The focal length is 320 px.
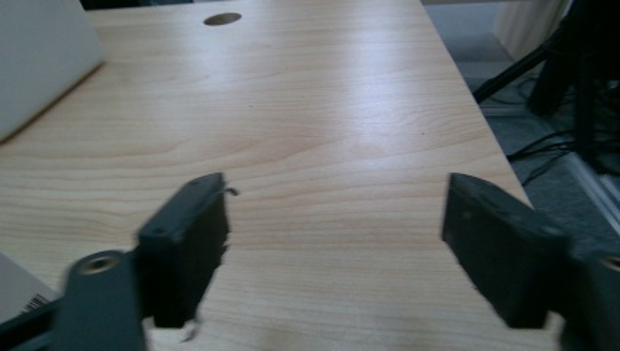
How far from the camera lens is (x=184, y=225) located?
0.224ft

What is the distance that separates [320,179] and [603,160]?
129.3 centimetres

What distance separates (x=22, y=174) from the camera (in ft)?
0.672

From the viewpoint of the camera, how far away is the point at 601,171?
39.53 inches

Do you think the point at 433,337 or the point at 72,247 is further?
the point at 72,247

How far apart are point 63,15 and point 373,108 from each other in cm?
28.0

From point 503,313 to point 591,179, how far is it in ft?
4.069

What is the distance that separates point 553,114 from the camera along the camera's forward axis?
121.9 cm

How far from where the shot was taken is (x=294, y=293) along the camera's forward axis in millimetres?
131

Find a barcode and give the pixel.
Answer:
(35, 302)

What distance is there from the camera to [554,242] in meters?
0.061

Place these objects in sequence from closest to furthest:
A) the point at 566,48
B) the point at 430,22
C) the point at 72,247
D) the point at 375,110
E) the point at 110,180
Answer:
1. the point at 72,247
2. the point at 110,180
3. the point at 375,110
4. the point at 430,22
5. the point at 566,48

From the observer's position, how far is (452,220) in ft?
0.296

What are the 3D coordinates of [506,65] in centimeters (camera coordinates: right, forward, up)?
(98.2, 157.0, 54.8)

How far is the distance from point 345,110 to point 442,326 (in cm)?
15.3

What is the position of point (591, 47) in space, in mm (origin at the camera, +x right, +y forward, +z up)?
(889, 997, 403)

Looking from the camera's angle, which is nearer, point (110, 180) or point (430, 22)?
point (110, 180)

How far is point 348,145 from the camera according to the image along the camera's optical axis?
0.198 metres
